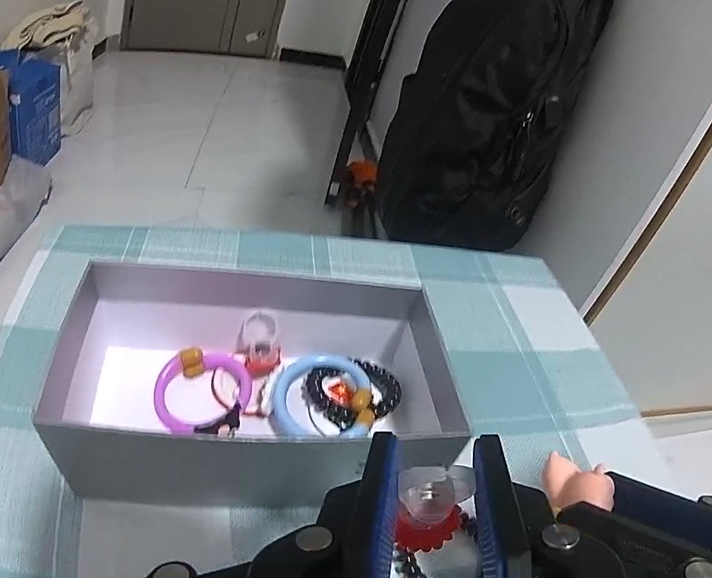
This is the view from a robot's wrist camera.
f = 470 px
Looking through the camera, the grey box seen at (222, 470) is about 172 mm away.
Looking through the camera, pixel (366, 246) is about 383 mm away.
Looking through the camera, pixel (621, 545) is about 103 mm away.
Looking through the camera, pixel (55, 257) is about 290 mm away.
